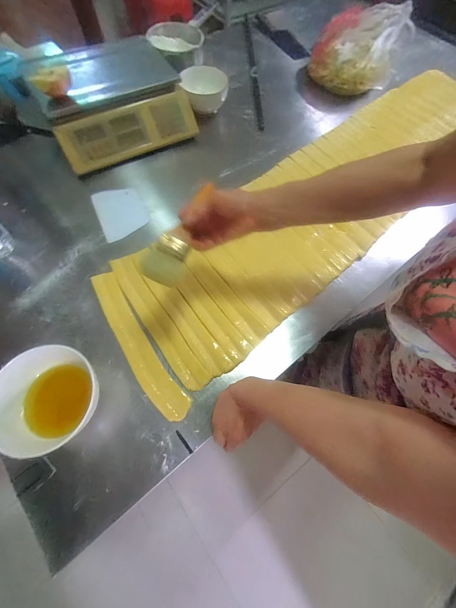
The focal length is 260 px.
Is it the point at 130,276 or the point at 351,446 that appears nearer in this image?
the point at 351,446

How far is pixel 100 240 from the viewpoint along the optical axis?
569mm

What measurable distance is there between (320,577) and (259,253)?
1.393 m

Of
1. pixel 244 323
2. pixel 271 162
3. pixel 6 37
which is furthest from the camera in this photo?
pixel 6 37

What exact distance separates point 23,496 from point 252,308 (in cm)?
46.9

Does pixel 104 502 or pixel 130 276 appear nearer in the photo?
pixel 104 502

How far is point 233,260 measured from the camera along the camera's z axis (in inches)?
21.47

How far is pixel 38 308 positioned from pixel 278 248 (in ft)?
1.645

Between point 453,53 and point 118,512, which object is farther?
point 453,53

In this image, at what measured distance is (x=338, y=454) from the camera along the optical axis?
24.0 centimetres

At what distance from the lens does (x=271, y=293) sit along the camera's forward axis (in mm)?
530

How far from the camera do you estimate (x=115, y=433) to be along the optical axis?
0.420m

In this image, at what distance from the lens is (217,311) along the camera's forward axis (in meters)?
0.506

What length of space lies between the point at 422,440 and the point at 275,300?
1.143 ft

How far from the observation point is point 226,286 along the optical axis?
528 millimetres

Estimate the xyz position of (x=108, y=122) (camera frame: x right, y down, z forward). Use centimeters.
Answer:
(-28.9, -43.9, 62.1)

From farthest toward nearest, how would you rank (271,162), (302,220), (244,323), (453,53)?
(453,53)
(271,162)
(244,323)
(302,220)

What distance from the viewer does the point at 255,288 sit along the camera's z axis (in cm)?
53.2

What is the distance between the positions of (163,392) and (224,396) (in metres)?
0.113

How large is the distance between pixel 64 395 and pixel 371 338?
0.491 meters

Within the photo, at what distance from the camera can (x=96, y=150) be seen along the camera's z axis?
627 mm

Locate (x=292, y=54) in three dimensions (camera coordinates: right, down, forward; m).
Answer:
(0.231, -0.899, 0.928)

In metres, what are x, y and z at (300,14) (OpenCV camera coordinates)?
(0.285, -1.146, 1.017)
